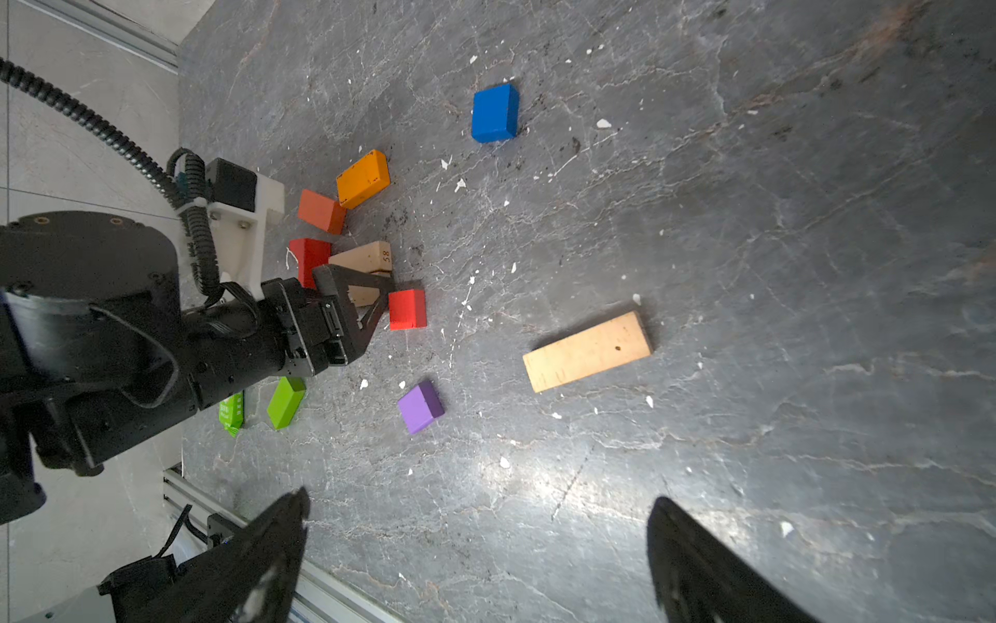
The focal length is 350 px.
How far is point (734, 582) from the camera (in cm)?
6.3
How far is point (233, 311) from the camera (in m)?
0.23
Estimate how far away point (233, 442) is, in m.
0.49
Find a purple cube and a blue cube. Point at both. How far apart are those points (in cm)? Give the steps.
Purple cube: at (420, 405), depth ≈ 28.3 cm
Blue cube: at (496, 102), depth ≈ 24.4 cm
Difference across the image ≈ 21.6 cm
Depth difference = 28.3 - 24.4 = 3.9 cm
Distance = √(difference across the image² + depth difference²) = √(21.6² + 3.9²) = 21.9 cm
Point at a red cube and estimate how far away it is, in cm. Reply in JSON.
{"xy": [406, 303], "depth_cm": 29.1}
